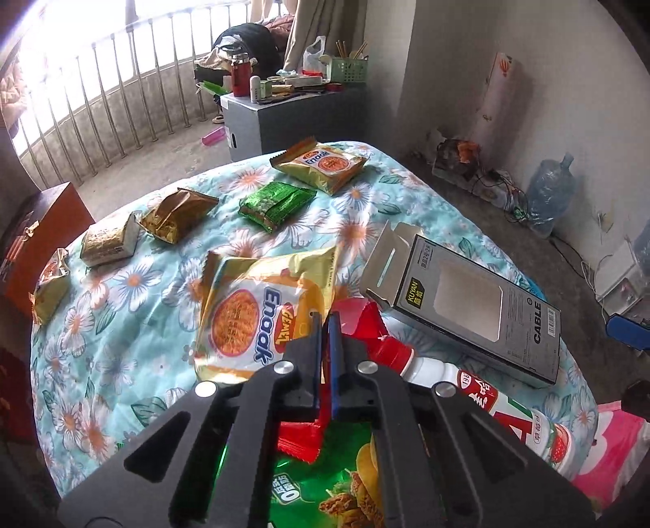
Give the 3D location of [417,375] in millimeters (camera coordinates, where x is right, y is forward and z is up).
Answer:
(49, 120, -64)

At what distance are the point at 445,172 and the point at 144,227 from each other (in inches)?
50.89

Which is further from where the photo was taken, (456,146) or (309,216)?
(456,146)

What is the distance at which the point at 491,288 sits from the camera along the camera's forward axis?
178 millimetres

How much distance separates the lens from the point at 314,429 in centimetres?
10.9

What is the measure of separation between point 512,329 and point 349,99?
108.4cm

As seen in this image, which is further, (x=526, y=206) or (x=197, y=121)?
(x=197, y=121)

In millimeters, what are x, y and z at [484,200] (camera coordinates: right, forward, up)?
(857, 1145, 313)

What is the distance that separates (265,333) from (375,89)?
1302 millimetres

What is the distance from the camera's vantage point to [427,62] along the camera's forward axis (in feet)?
2.886

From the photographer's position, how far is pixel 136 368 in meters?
0.141

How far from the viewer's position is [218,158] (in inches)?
49.26

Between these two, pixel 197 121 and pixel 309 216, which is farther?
pixel 197 121

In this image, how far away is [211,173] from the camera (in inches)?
11.65

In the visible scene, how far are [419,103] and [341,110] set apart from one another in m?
0.473

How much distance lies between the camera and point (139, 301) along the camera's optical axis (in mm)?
172

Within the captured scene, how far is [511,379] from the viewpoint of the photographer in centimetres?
16.0

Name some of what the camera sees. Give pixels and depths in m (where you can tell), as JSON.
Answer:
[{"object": "grey cabinet", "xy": [284, 117], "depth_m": 0.801}, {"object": "yellow Enaak wrapper", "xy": [252, 313], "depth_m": 0.132}, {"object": "red wrapper", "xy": [358, 321], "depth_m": 0.144}, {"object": "water jug", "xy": [549, 199]}, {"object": "floral-clothed table", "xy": [122, 325], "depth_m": 0.156}, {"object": "green chip bag", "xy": [325, 487]}]
